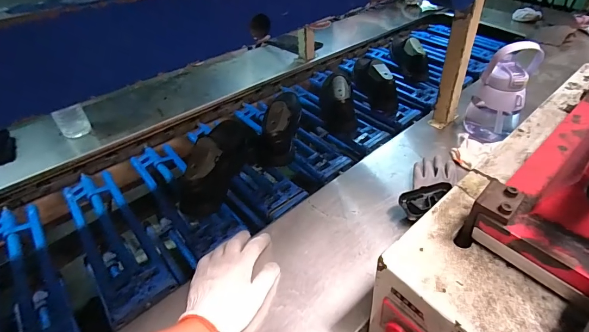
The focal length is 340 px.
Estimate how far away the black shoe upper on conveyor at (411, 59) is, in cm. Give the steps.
Edge pixels: (398, 37), (422, 81)
Actual span parallel to the image plane ≈ 16.6 cm
Span in pixels = √((422 - 398)² + (81 - 37)²) = 50 px
Depth = focal length × actual span / span in pixels = 340 × 16.6 / 50 = 112.9 cm
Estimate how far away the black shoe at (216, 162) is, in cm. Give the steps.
Edge pixels: (240, 121), (184, 213)
Actual span parallel to the image plane ≈ 23.0 cm
Span in pixels = √((240 - 184)² + (213 - 121)²) = 108 px
Depth = focal length × actual span / span in pixels = 340 × 23.0 / 108 = 72.4 cm
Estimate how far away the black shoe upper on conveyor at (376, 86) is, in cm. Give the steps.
Edge pixels: (358, 58), (396, 112)
Actual span parallel to the image plane ≈ 19.3 cm
Span in pixels = √((396 - 358)² + (112 - 58)²) = 66 px
Depth = focal length × actual span / span in pixels = 340 × 19.3 / 66 = 99.4 cm
